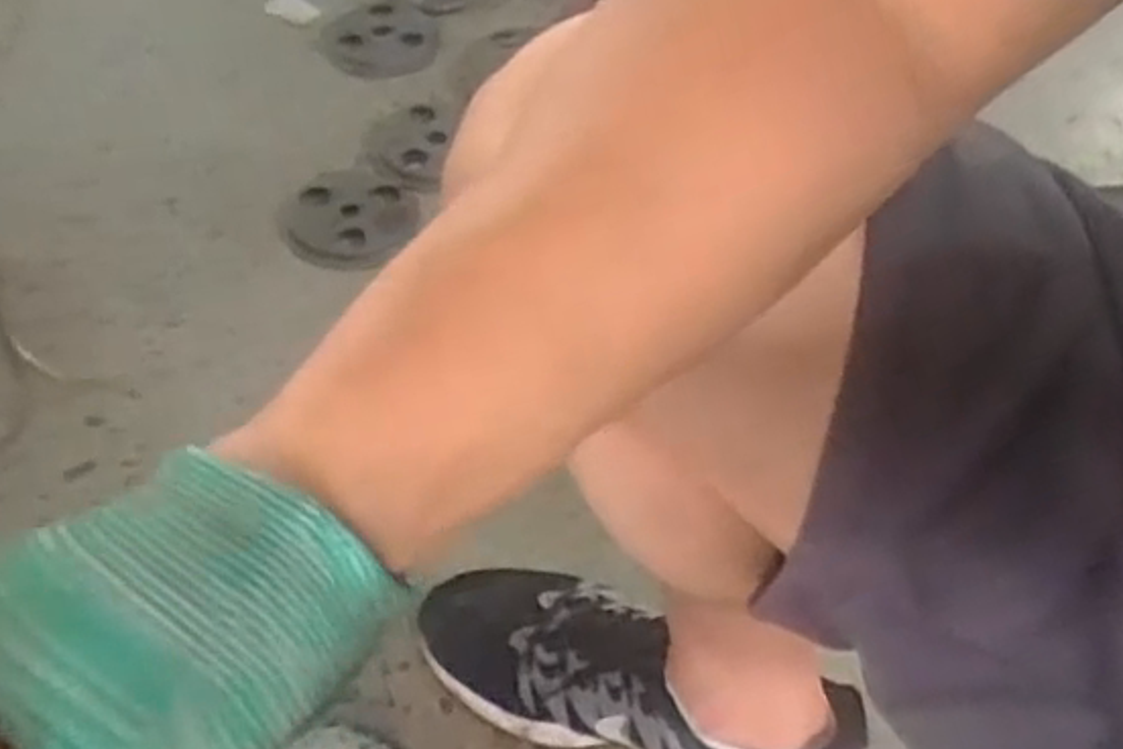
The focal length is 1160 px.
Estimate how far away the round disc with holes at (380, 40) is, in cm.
125.7
